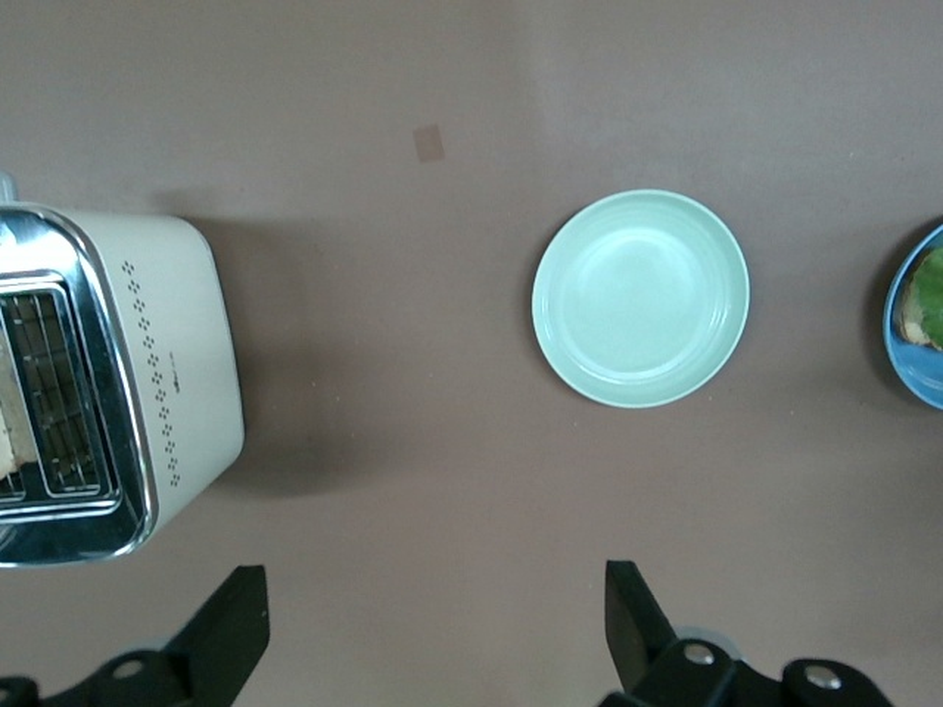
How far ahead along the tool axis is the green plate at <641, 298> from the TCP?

Only counting the approach direction, the green plate at <641, 298> is forward of the fingertip plane by 38.3 centimeters.

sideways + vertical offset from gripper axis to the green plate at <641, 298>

The in-plane displacement from the gripper axis to the green plate at <641, 298> amounts to 16.6 centimeters to the right and 8.7 centimeters up.

